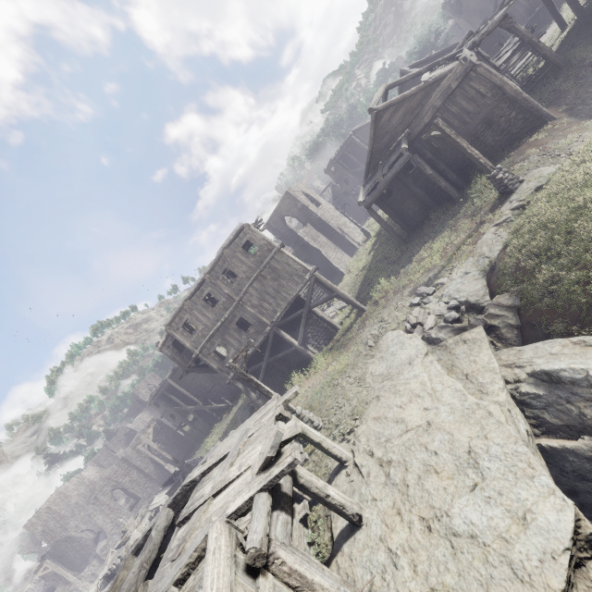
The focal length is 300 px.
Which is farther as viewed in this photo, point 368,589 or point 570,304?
point 570,304

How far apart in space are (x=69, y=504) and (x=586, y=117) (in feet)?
260

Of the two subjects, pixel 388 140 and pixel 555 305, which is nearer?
pixel 555 305

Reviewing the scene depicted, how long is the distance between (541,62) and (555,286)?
26.4 m

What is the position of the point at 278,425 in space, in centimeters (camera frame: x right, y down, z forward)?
(-32, 244, 560)

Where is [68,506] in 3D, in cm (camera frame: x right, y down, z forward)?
(-3941, 3652, 5138)

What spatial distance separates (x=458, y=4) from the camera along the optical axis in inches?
2050

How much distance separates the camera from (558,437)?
671 cm

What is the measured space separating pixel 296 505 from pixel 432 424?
4974 mm

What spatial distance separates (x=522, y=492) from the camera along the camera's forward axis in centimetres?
491

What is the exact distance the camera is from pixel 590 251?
7.68 metres

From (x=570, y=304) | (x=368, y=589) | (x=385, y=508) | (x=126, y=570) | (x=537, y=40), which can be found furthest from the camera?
(x=537, y=40)

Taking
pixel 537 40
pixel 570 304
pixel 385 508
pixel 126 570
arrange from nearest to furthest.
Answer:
pixel 385 508
pixel 570 304
pixel 126 570
pixel 537 40

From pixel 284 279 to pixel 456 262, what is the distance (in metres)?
10.4

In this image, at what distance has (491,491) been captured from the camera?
526 cm

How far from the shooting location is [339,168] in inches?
1891

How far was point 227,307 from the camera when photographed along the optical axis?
20188 millimetres

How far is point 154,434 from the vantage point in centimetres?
4481

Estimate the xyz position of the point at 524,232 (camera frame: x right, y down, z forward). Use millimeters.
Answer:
(8004, -2224, 10391)

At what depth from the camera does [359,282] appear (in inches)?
1062

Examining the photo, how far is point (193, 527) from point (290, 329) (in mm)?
17003

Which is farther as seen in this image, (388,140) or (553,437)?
(388,140)

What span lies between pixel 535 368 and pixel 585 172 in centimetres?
641
